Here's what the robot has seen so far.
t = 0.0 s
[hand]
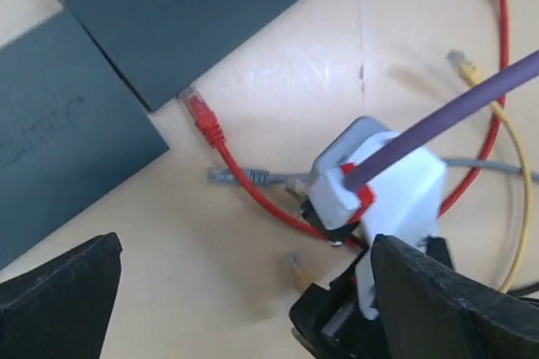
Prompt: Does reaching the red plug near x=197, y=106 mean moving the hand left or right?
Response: left

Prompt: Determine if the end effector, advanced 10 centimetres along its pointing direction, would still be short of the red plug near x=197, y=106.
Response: yes

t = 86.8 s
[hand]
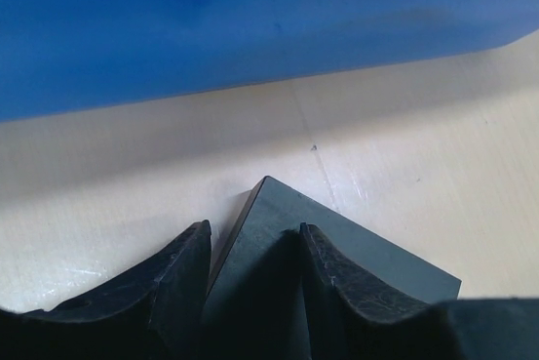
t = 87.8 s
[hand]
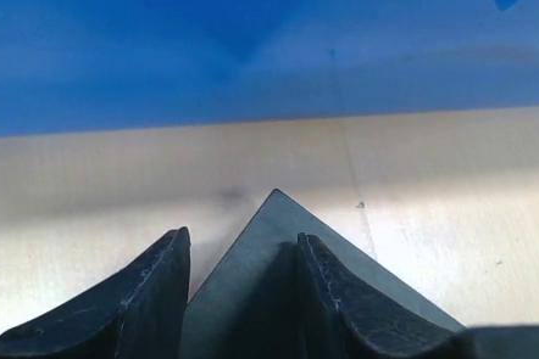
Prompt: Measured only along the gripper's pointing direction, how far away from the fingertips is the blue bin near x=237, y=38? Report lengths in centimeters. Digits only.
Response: 1.5

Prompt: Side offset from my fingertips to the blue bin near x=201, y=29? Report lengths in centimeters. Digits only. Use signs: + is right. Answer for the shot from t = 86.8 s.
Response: -1.4

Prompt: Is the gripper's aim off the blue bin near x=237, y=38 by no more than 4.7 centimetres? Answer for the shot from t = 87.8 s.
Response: no

